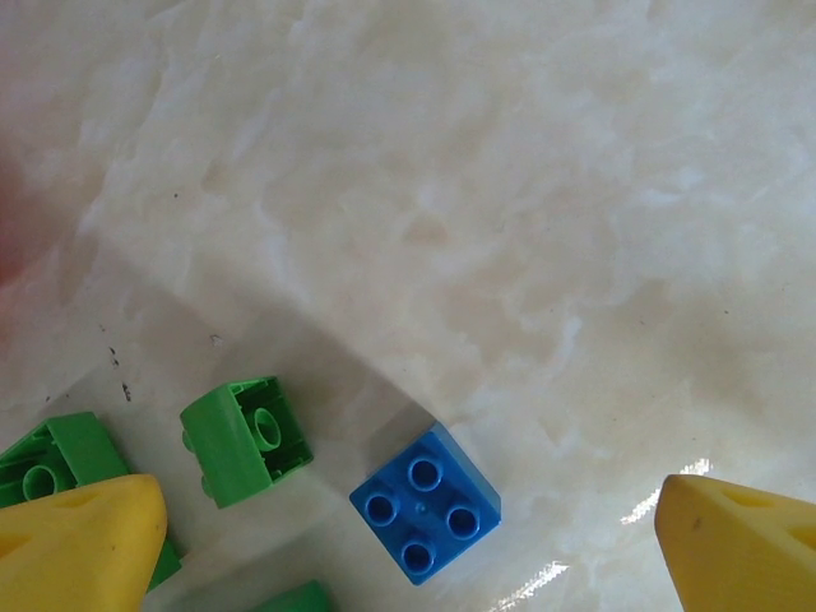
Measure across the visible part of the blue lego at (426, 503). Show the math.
True span ≈ 3.1 cm
Opposite edges: (391, 459), (464, 550)
Span in pixels = √((464 − 391)² + (550 − 459)²) = 117 px
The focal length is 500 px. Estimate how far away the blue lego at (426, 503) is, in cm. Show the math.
Depth = focal length × true span ÷ span in pixels = 500 × 3.1 ÷ 117 = 13.2 cm
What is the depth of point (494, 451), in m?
0.156
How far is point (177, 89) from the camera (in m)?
0.183
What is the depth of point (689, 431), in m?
0.147
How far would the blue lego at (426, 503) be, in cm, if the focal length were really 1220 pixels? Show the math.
Depth = focal length × true span ÷ span in pixels = 1220 × 3.1 ÷ 117 = 32.3 cm
